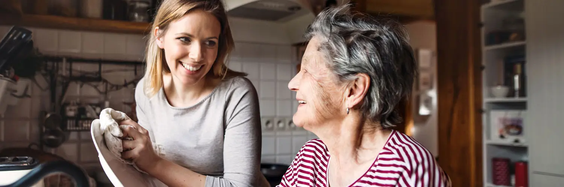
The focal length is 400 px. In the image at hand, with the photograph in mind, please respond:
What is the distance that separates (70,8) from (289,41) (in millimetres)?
778

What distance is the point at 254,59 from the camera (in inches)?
52.7

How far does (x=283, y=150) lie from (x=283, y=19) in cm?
45

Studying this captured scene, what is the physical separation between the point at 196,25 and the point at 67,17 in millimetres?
736

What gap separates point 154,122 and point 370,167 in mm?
560

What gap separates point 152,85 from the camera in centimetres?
103

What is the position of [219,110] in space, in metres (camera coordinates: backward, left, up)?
(-0.93, 0.15, -0.04)

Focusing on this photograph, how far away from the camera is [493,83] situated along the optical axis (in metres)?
2.02

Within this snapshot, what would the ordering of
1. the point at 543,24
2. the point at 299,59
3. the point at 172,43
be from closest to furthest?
1. the point at 172,43
2. the point at 299,59
3. the point at 543,24

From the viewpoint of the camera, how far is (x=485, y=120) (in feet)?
6.60

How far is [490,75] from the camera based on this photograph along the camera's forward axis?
201 centimetres

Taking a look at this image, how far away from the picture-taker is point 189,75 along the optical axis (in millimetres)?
966

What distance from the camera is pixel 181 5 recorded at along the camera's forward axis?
3.03 ft

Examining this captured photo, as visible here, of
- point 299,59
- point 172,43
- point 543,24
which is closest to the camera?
point 172,43

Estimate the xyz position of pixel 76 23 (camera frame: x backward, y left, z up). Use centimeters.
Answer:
(-142, 72, 25)

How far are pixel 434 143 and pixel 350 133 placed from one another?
7.54 feet

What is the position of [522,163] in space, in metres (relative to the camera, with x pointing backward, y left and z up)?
(-1.87, -1.11, -0.32)

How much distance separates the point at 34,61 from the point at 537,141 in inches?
80.6

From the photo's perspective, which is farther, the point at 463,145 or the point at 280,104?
the point at 463,145

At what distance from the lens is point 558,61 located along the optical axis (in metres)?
1.72

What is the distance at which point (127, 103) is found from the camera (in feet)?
4.55

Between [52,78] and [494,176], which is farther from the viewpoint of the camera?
[494,176]

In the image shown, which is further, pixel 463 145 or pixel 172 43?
pixel 463 145
